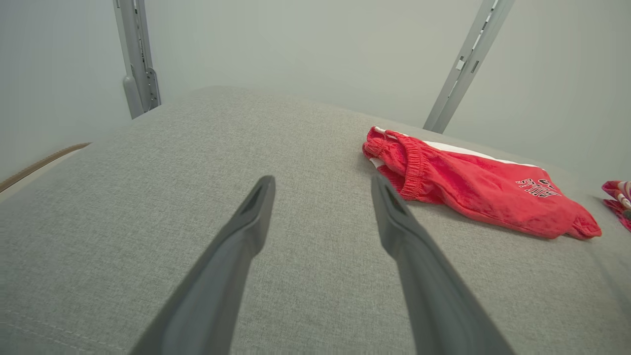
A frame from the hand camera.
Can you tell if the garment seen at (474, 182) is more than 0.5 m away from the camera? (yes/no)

no

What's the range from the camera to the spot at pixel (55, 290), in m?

about 0.163 m

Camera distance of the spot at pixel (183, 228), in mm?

about 212 mm

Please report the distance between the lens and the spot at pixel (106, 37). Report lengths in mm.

about 604 mm

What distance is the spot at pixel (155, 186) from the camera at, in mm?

about 241 mm

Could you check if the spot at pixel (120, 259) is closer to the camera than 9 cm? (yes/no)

no

